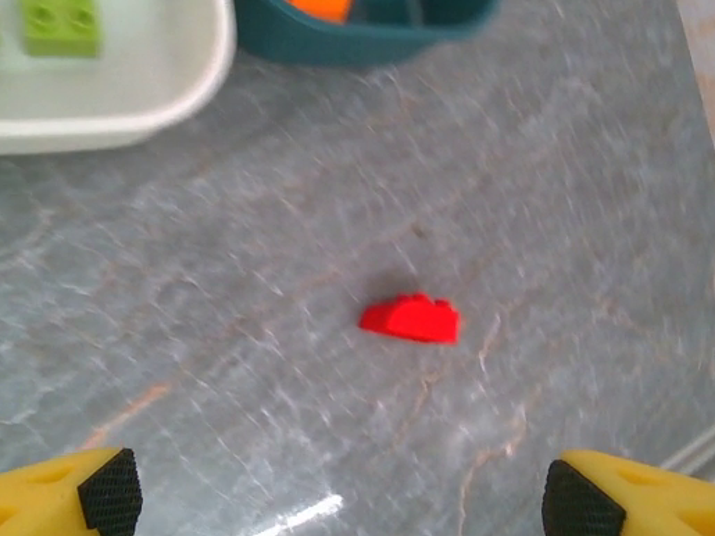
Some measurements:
Which one's further back, the surface at (683, 2) or the worktop near (245, 286)? Answer: surface at (683, 2)
Is the white tub near (64, 127) farther from the camera than the surface at (331, 497), or is it the other way around? Answer: surface at (331, 497)
Say the depth of the surface at (272, 403). In cm, please. Just the number. Answer: 28.7
Tell me the distance from the viewpoint to the surface at (243, 250). In cm, please. Just the number. Answer: 28.8
Estimate depth: the surface at (705, 292). In cm, please. Just the number. Answer: 49.2
What's the range from the camera to the surface at (667, 311) (cm)? Just the number. Answer: 46.2
I'd like the distance from the camera to the surface at (57, 235). In cm, please. Just the number. Answer: 24.5
